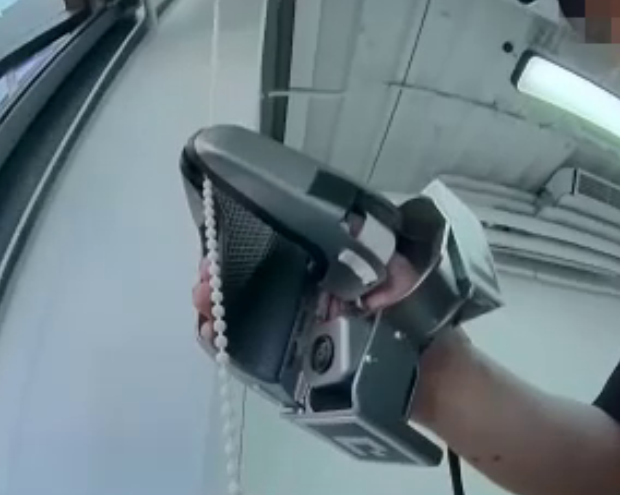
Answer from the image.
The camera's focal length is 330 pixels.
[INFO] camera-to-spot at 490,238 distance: 2105mm.
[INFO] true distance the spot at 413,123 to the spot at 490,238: 845mm.
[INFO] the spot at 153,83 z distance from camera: 471mm.
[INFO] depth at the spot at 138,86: 466mm.
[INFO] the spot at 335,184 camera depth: 156mm.
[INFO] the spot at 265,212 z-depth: 152mm.
